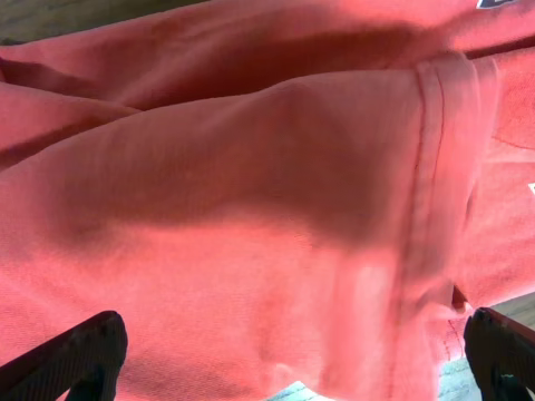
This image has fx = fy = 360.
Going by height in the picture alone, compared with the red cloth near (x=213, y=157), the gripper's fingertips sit lower.
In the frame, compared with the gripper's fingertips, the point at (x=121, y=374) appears lower.
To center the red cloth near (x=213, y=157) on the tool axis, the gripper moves 3.0 cm left and 2.8 cm up.
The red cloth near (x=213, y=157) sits 7.0 cm from the gripper's fingertips.
